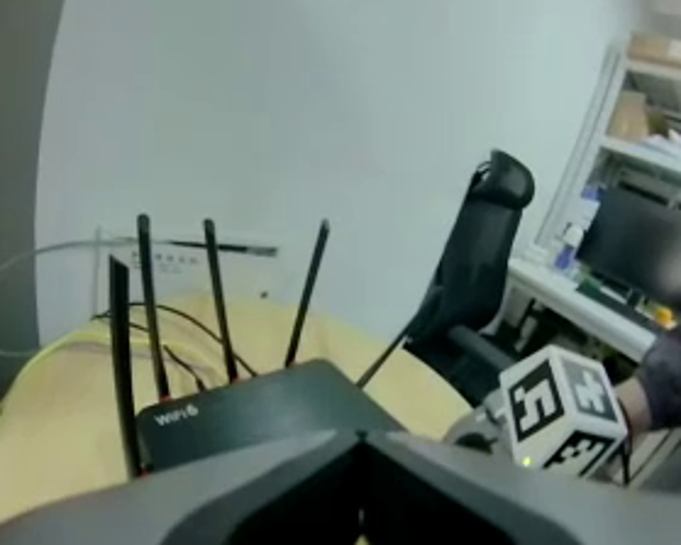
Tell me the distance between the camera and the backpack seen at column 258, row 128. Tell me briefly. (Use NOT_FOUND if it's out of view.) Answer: NOT_FOUND
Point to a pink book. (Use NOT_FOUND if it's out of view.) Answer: NOT_FOUND
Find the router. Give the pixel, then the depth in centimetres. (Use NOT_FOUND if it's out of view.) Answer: column 264, row 414, 35.6 cm
